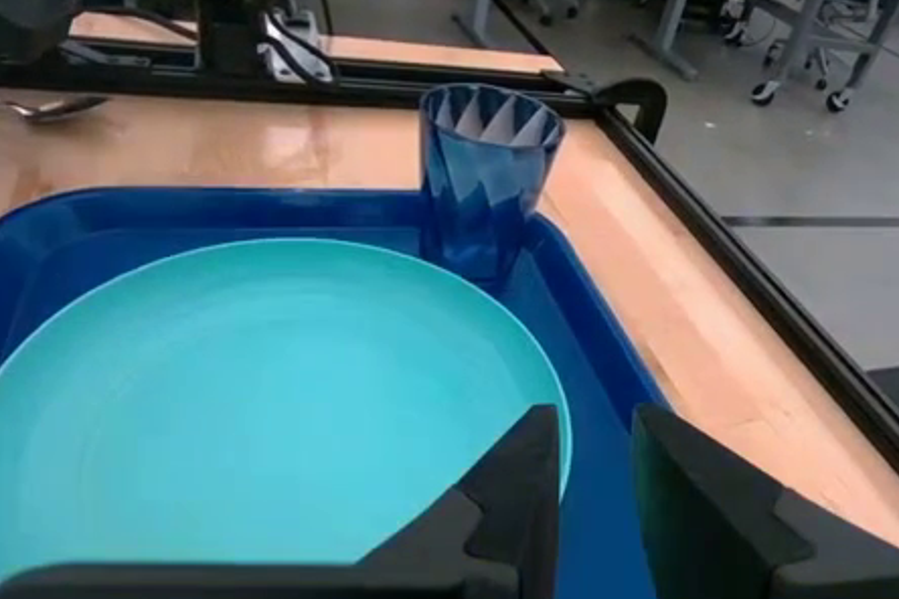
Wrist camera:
[INFO] the cup located at column 488, row 181 sideways distance from gripper: 34 mm left
[INFO] end effector to the cup located at column 488, row 181 axial: 289 mm
[INFO] left or right the tray located at column 73, row 239: left
